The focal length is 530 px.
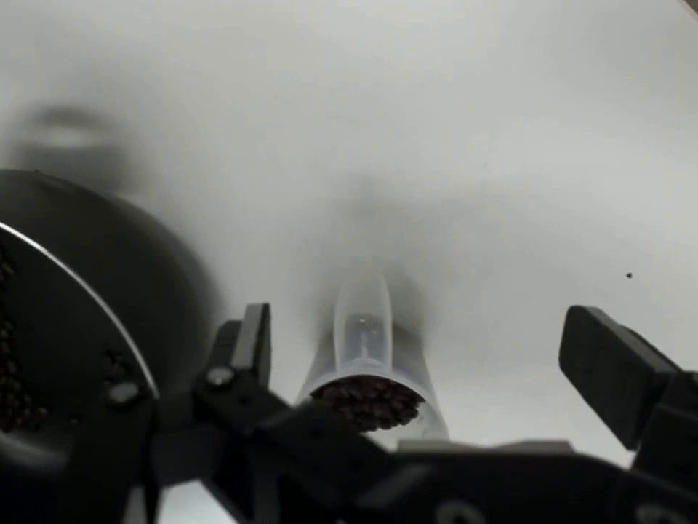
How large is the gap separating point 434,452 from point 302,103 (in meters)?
0.248

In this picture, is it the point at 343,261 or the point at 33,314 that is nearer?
the point at 343,261

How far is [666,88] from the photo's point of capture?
0.292 meters

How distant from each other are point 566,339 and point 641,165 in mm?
186

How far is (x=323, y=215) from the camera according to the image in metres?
0.327

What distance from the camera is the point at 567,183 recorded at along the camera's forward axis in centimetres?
31.2

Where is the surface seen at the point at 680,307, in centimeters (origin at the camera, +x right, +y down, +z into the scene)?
(19.7, 2.7, 33.2)

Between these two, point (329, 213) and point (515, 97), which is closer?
point (515, 97)

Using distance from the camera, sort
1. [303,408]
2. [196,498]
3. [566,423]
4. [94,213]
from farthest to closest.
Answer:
[196,498] → [566,423] → [94,213] → [303,408]

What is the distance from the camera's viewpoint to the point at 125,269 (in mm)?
267

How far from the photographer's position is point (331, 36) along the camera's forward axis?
0.968 ft

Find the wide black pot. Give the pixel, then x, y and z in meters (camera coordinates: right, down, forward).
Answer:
(96, 247), at (-0.127, -0.008, 0.261)

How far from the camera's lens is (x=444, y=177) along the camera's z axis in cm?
31.5

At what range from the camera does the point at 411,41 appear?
0.293m

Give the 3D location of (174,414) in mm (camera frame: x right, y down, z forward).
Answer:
(-36, 32, 108)

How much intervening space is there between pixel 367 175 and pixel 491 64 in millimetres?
89

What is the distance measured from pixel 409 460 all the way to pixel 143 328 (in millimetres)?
200

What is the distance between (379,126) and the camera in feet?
1.012
